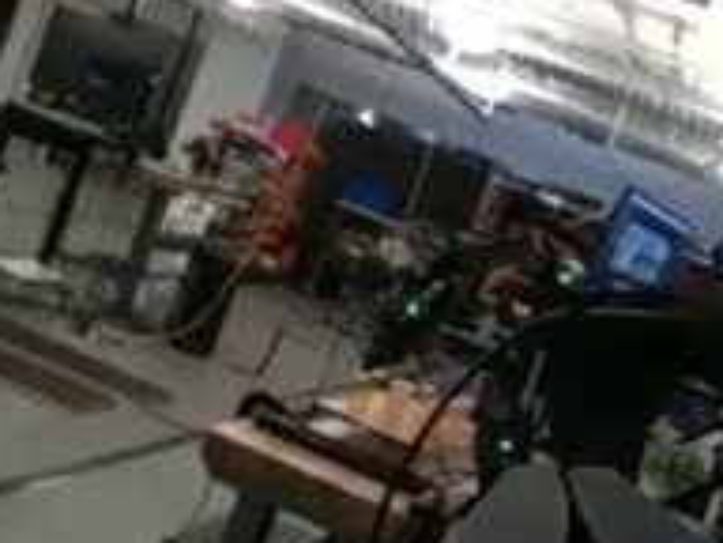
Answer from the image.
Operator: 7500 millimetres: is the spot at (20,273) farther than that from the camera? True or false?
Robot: False.
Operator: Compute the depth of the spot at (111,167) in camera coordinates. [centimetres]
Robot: 569.9 centimetres.
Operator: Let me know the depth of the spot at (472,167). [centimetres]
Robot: 543.2 centimetres.
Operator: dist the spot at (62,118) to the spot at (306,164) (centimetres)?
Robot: 110.2 centimetres.
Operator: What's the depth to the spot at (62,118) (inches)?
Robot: 219.8 inches.
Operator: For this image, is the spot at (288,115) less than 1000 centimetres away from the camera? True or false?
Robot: True.
